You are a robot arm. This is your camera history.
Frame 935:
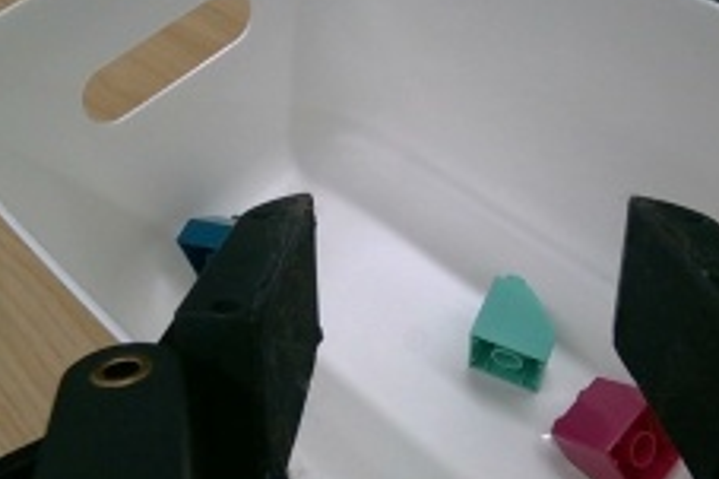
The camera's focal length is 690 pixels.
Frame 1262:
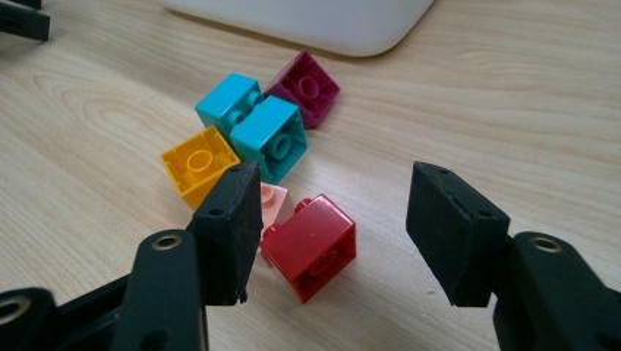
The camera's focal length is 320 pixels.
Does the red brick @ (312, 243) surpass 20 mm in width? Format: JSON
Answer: {"estimate": true}
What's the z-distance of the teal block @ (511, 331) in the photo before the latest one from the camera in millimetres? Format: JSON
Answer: {"estimate_mm": 269}
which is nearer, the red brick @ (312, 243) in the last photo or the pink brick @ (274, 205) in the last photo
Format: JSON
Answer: {"estimate": "red brick"}
